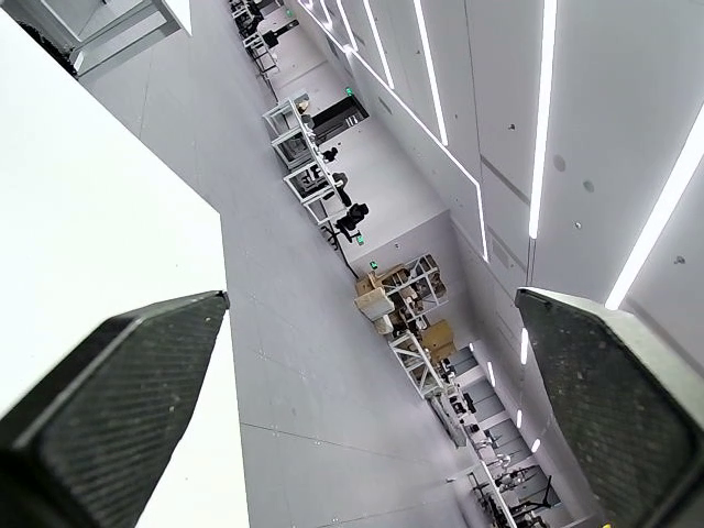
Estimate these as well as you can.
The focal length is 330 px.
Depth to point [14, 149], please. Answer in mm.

That's 357 mm.

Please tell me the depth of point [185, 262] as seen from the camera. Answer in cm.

Roughly 53.6 cm from the viewpoint.

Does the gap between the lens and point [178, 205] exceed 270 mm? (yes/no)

yes

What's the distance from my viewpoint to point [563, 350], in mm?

74 mm or so.

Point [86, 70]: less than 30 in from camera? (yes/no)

no

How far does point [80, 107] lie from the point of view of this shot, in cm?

49.7 cm.

